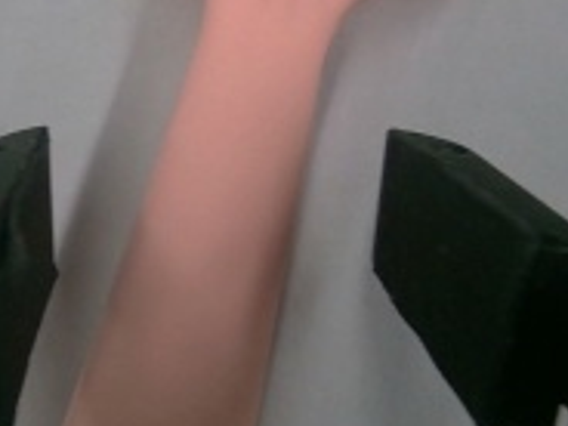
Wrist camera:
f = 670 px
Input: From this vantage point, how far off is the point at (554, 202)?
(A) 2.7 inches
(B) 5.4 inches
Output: B
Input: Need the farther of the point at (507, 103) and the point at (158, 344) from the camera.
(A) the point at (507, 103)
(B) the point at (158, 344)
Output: A
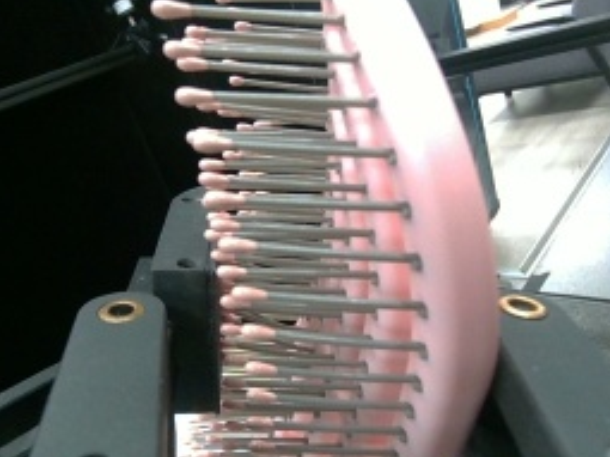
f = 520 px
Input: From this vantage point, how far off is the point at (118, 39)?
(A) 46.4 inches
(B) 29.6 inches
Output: A
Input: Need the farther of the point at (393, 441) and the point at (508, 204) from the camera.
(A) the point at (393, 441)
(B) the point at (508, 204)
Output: B
